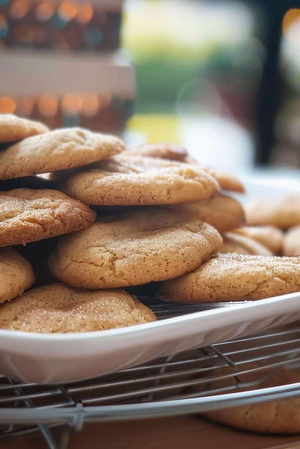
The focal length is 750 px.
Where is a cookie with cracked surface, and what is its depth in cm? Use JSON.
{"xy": [133, 249], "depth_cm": 33.4}
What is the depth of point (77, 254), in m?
0.337
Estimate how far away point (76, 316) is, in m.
0.308
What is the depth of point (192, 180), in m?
0.357
